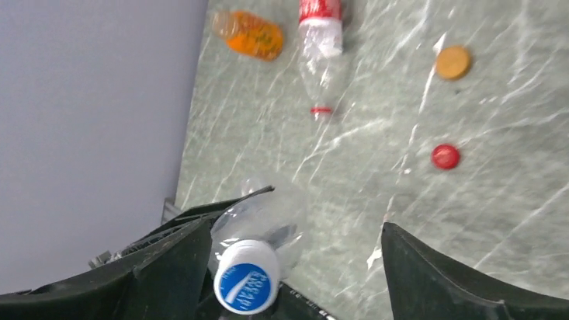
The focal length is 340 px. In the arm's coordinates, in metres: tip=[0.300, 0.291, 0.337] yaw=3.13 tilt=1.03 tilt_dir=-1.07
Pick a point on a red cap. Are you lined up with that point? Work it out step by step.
Red cap: pixel (445, 153)
Spot straight below the gripper: (478, 193)
Offset right in the image: about -0.035 m
Offset up in the image: about 0.049 m
Image right, in the arm's axes = (cos(yaw), sin(yaw)) = (cos(3.13), sin(3.13)) = (-1.000, 0.012)
Image up, in the arm's axes = (-sin(yaw), cos(yaw)) = (-0.012, -1.000)
Move = offset right * image right + offset up * image up = -0.035 * (-1.000, 0.012) + 0.049 * (-0.012, -1.000) = (0.034, -0.049) m
New position = tip + move = (0.300, 0.291) + (0.034, -0.049) = (0.334, 0.242) m
Distance to move = sqrt(0.034^2 + (-0.049)^2) = 0.060 m
Lined up (within 0.02 m)? 0.060 >= 0.02, so no
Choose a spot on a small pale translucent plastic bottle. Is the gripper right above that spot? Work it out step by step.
Small pale translucent plastic bottle: pixel (252, 219)
Spot straight below the gripper: (478, 193)
Offset right in the image: about -0.062 m
Offset up in the image: about -0.005 m
Image right, in the arm's axes = (cos(yaw), sin(yaw)) = (cos(3.13), sin(3.13)) = (-1.000, 0.012)
Image up, in the arm's axes = (-sin(yaw), cos(yaw)) = (-0.012, -1.000)
Move = offset right * image right + offset up * image up = -0.062 * (-1.000, 0.012) + (-0.005) * (-0.012, -1.000) = (0.062, 0.004) m
New position = tip + move = (0.300, 0.291) + (0.062, 0.004) = (0.362, 0.295) m
Distance to move = sqrt(0.062^2 + 0.004^2) = 0.062 m
Lined up (within 0.02 m)? 0.062 >= 0.02, so no
